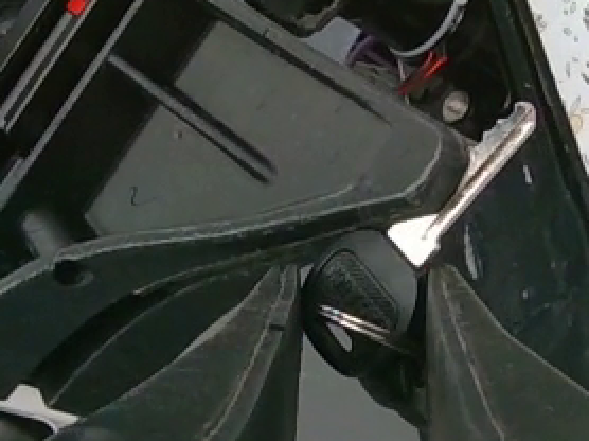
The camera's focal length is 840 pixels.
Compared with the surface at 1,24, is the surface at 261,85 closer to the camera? yes
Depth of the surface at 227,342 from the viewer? roughly 104 mm
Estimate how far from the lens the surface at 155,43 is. roughly 175 mm
